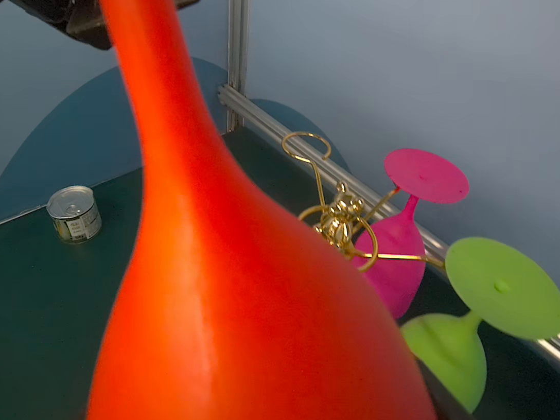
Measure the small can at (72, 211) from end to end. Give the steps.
Physical size ≈ 9.5 cm
Edges: (65, 188), (83, 241)
Size in the image = √((83 - 65)² + (241 - 188)²) = 56 px
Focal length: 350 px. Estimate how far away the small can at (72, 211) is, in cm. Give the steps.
Depth = focal length · physical size / size in the image = 350 · 9.5 / 56 = 59.4 cm
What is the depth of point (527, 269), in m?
0.25
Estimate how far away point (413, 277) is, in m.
0.37
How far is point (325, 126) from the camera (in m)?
0.72
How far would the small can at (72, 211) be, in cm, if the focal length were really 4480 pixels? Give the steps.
Depth = focal length · physical size / size in the image = 4480 · 9.5 / 56 = 760.0 cm
